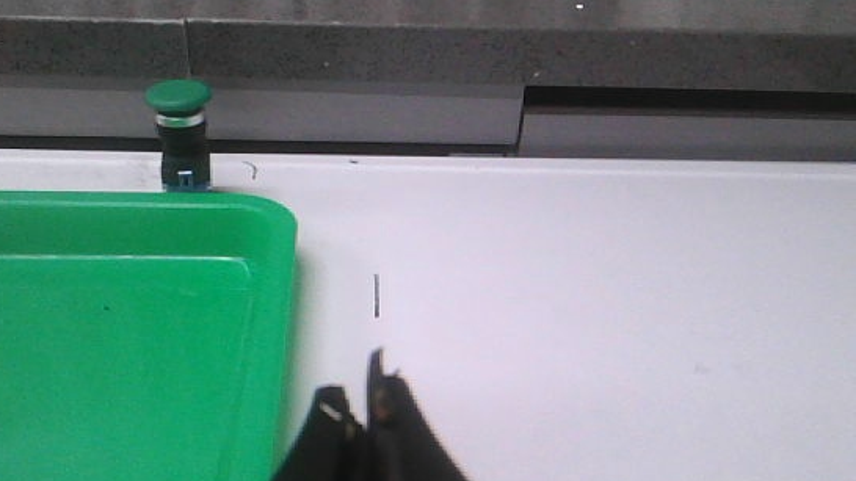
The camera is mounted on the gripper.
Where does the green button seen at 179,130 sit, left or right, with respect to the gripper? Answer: left
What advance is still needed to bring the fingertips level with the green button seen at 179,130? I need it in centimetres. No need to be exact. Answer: 34
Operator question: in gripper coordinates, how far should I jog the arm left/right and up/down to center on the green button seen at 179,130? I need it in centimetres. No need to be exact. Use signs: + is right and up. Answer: -10, -3
